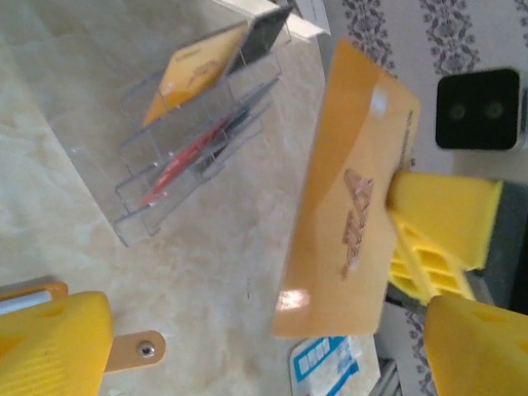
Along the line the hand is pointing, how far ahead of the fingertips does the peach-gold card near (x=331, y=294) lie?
0.8 in
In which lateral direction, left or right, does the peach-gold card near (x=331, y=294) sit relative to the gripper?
Right
